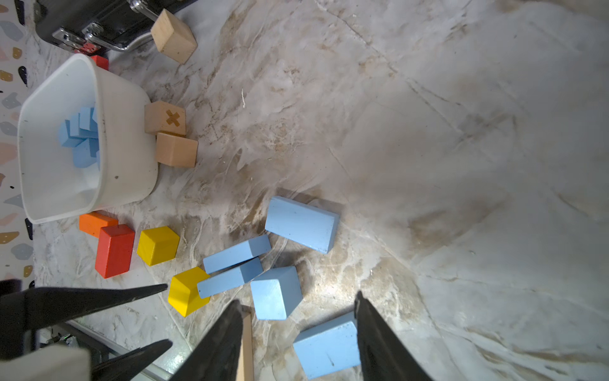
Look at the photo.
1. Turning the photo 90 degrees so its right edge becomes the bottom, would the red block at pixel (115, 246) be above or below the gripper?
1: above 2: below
1: above
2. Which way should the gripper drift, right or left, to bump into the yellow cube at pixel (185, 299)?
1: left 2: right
1: left
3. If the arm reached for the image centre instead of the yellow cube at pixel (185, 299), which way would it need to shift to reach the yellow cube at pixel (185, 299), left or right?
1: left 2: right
1: left
